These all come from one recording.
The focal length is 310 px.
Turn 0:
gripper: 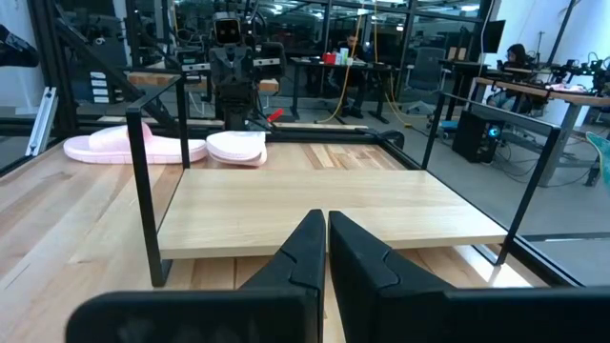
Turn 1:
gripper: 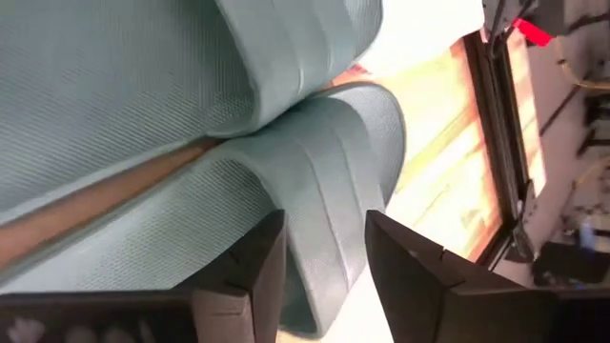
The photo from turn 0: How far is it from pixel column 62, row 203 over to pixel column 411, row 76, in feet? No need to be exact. ~16 ft.
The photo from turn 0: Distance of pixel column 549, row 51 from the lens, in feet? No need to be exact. ~12 ft.
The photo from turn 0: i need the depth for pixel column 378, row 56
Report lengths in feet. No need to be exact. ~15 ft.
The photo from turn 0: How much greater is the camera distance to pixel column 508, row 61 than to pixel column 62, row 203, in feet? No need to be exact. ~10 ft.
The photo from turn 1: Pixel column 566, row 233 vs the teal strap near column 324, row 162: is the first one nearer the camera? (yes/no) No.
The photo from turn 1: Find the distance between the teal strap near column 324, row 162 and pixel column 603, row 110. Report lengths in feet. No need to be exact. ~15 ft.
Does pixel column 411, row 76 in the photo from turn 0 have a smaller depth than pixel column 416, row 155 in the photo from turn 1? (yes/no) No.
